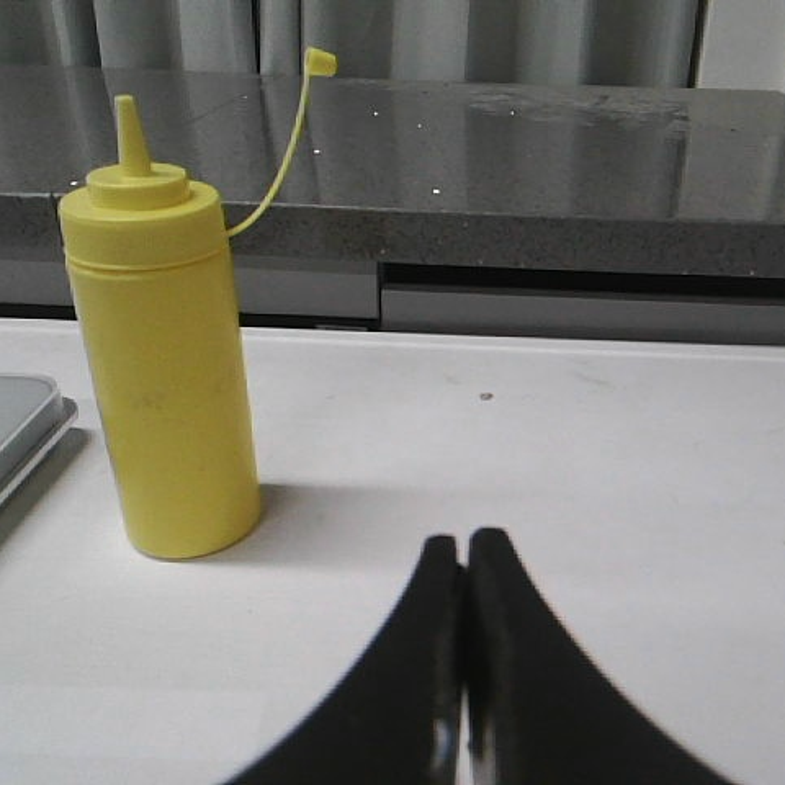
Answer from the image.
I'd like the real length of the bottle, please.
A: 0.10 metres B: 0.20 metres C: 0.05 metres D: 0.02 metres
Answer: B
depth from camera for the bottle
A: 0.17 metres B: 0.97 metres C: 0.54 metres D: 0.30 metres
Answer: D
